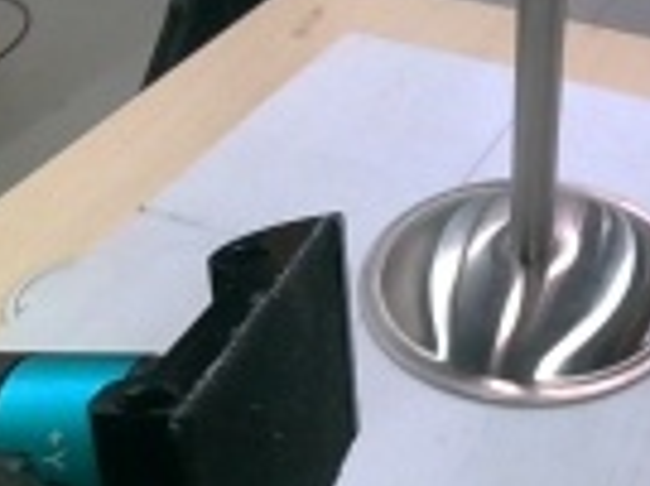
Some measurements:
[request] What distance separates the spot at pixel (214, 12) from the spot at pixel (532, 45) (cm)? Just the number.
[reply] 114.1
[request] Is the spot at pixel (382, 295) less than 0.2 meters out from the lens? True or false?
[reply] False.
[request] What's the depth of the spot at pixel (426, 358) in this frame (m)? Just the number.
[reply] 0.421
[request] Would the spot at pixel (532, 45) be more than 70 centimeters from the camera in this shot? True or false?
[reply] False.
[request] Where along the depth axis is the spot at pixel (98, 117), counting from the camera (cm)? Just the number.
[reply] 176.1
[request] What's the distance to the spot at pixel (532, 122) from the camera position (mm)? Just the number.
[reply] 396
